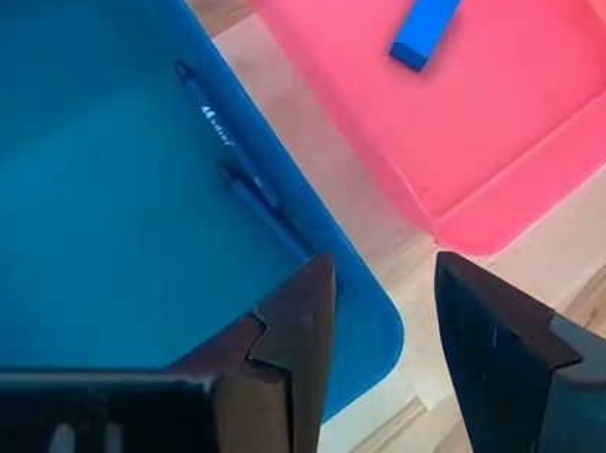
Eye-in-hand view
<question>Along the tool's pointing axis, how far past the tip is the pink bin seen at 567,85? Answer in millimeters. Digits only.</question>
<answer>180</answer>
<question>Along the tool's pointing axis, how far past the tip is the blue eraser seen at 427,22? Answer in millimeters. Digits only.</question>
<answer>167</answer>
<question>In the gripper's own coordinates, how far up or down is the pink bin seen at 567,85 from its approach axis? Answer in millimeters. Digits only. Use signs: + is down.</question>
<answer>-21</answer>
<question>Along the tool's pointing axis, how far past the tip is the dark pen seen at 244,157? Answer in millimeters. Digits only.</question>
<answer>127</answer>
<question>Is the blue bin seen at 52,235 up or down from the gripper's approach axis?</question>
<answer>down</answer>
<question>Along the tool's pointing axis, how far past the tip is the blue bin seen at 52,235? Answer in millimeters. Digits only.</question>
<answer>103</answer>
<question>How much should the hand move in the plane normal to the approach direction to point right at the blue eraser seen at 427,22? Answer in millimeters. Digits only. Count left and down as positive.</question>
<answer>[-30, -55]</answer>
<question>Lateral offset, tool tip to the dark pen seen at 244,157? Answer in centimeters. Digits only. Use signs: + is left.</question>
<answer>6.2</answer>
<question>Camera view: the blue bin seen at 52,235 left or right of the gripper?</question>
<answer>left</answer>
